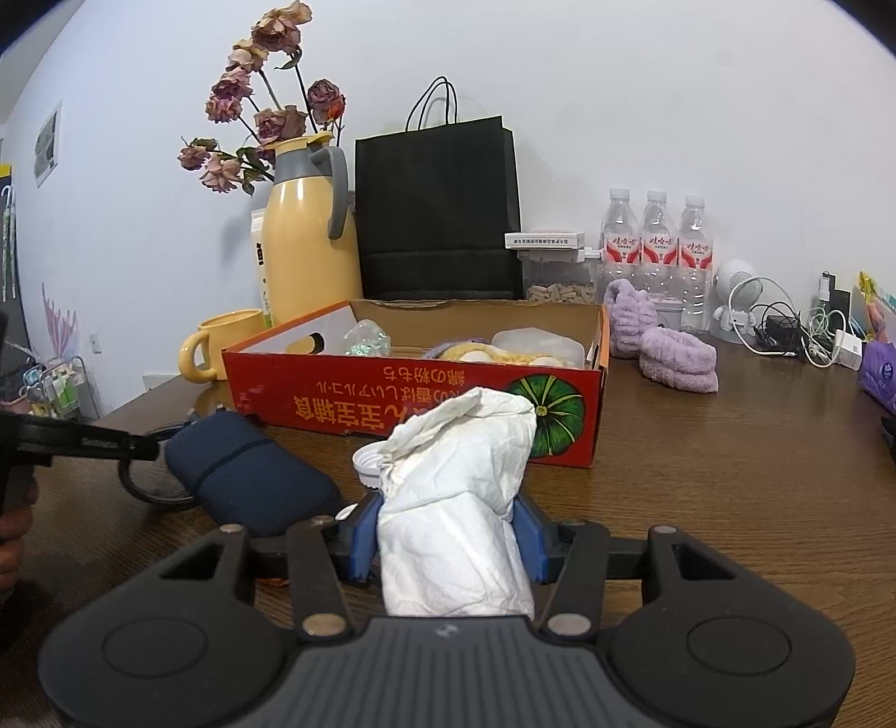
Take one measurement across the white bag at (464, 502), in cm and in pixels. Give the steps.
True span ≈ 3.7 cm
Edge pixels: (384, 501), (511, 503)
Span in pixels = √((511 − 384)² + (503 − 501)²) = 127 px
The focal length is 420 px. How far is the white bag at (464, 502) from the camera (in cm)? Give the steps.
Distance = focal length × true span ÷ span in pixels = 420 × 3.7 ÷ 127 = 12.2 cm
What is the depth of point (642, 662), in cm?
4.4
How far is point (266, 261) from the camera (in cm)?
51.5
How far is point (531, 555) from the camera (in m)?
0.099
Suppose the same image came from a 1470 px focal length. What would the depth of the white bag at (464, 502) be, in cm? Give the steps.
Distance = focal length × true span ÷ span in pixels = 1470 × 3.7 ÷ 127 = 42.8 cm
